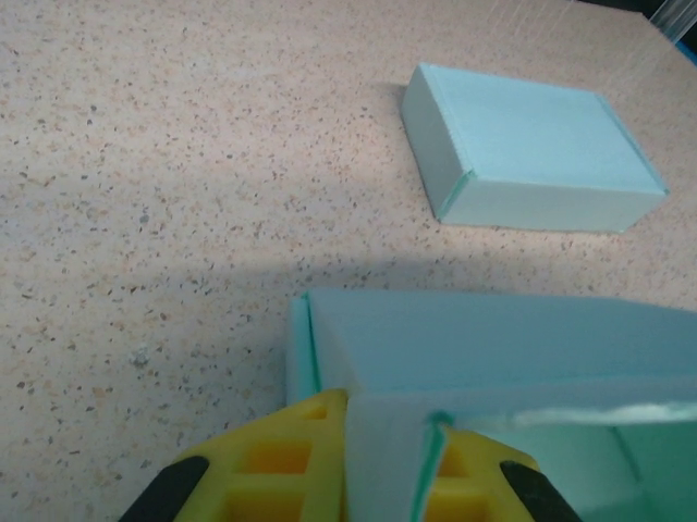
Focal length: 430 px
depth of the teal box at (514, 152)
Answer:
24.9 cm.
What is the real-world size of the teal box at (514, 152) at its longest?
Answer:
16.7 cm.
